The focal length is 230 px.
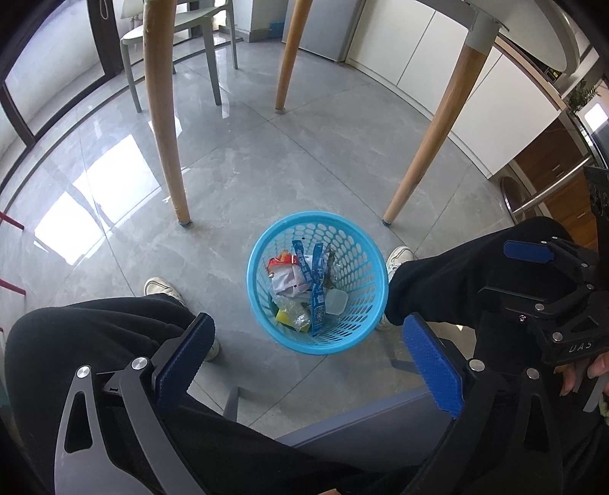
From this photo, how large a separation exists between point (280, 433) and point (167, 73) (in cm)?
79.1

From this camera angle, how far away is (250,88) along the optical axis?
34.40 inches

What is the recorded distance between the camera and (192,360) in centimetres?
8.0

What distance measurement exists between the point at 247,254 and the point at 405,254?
0.450 metres

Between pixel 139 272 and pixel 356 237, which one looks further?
pixel 139 272

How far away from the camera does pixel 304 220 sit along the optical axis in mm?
410

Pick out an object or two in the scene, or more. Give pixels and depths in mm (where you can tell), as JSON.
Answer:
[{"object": "white cabinets", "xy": [438, 76], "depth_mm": 796}, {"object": "clear plastic cup", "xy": [335, 303]}, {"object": "dark wood drawers", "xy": [561, 194]}, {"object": "wooden table legs", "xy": [164, 126], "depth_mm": 298}, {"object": "red-and-orange wrapper", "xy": [282, 260]}, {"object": "grey tile floor", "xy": [236, 171], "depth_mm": 703}]

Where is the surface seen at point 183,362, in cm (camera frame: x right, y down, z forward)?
(-4.8, 4.3, 7.3)

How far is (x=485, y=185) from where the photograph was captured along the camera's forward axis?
0.942m

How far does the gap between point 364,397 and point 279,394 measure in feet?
0.764

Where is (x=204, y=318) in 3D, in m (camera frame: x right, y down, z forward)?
(-0.048, 0.031, 0.097)

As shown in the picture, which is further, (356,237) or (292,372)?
(292,372)

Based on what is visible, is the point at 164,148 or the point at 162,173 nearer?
the point at 164,148

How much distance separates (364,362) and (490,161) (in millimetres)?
1163

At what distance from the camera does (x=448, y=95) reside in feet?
1.023

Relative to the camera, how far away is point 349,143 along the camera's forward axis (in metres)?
0.829

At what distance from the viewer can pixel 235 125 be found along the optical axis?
2.542 feet

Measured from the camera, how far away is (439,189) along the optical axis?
2.763ft
